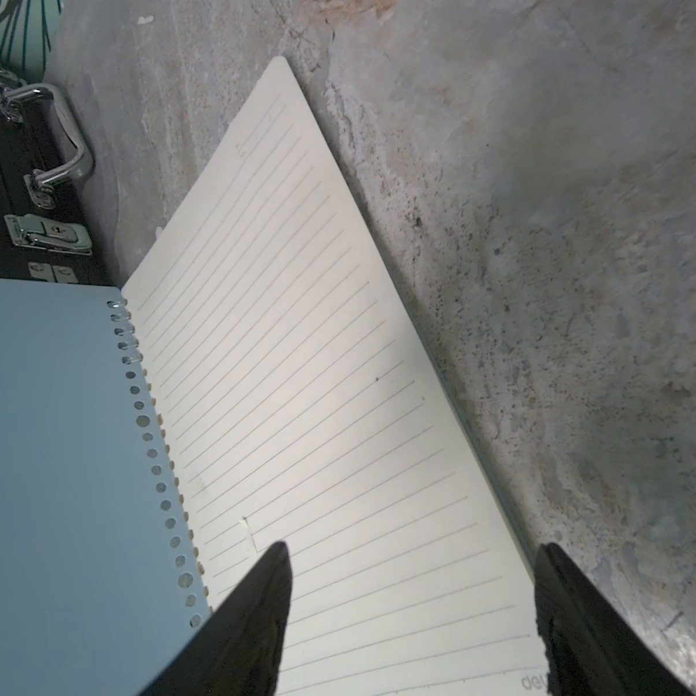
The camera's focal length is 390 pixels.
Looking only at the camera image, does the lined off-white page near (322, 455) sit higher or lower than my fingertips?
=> higher
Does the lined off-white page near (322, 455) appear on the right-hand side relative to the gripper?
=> no
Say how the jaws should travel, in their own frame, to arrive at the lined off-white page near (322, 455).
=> 3.8 centimeters to the left, 2.9 centimeters down, 7.0 centimeters forward
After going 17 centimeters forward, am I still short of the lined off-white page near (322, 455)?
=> no
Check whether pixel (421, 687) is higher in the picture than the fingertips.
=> no
